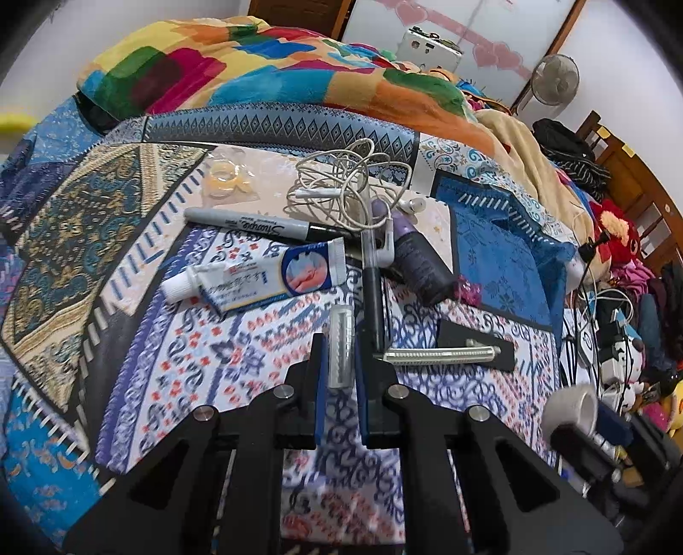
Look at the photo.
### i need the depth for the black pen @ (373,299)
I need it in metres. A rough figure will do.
roughly 0.14 metres

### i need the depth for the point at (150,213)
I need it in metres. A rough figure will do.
roughly 0.14 metres

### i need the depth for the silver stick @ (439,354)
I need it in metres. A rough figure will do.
roughly 0.13 metres

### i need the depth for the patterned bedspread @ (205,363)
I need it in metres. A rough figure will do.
roughly 0.11 metres

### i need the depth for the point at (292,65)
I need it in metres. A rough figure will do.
roughly 0.31 metres

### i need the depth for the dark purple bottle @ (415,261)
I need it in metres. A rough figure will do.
roughly 0.15 metres

